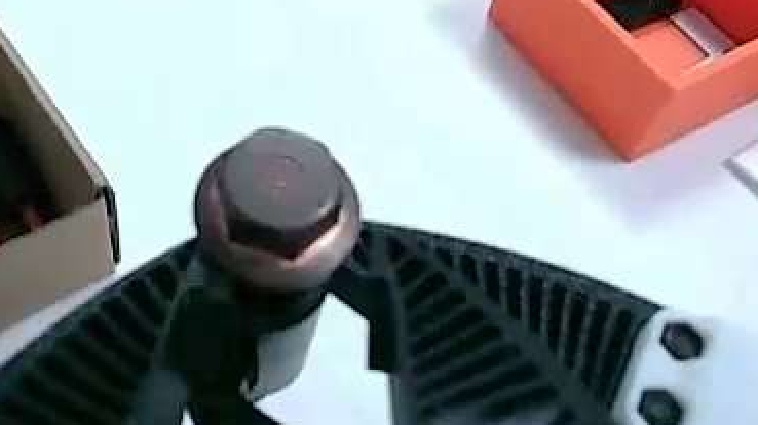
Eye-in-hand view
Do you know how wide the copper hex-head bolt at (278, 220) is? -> 2.3 centimeters.
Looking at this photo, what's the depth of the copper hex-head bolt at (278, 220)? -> 12.3 centimeters.
